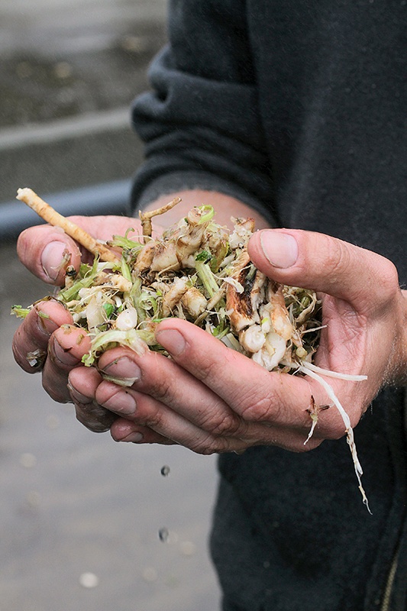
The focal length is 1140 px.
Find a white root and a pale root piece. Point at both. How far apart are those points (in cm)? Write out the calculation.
White root: at (345, 419), depth ≈ 50.9 cm
Pale root piece: at (65, 224), depth ≈ 58.0 cm
Gap across the image ≈ 16.3 cm
Depth gap = 58.0 - 50.9 = 7.1 cm
Distance = √(gap across the image² + depth gap²) = √(16.3² + 7.1²) = 17.8 cm
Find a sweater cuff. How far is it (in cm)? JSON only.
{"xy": [189, 184], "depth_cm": 67.7}
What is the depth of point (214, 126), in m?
0.681
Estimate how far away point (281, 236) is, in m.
0.479
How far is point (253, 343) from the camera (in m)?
0.503
